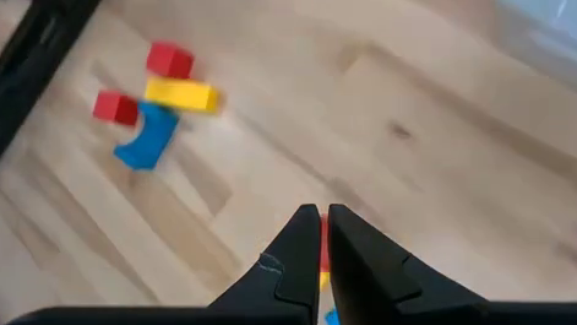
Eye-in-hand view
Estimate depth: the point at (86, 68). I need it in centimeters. It's roughly 45.3 cm from the lens.
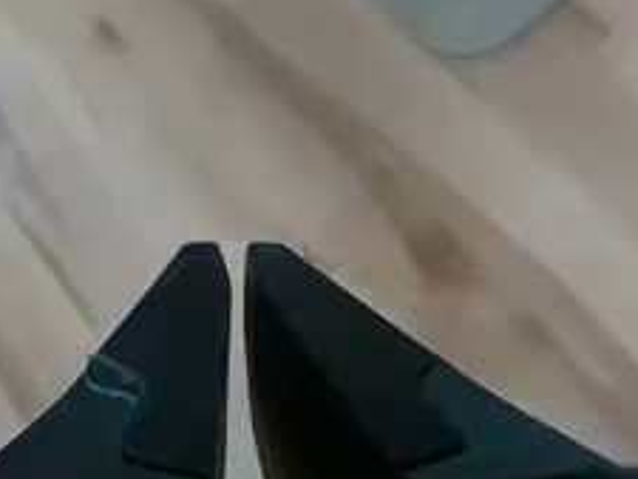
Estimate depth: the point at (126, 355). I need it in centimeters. It's roughly 7.5 cm from the lens.
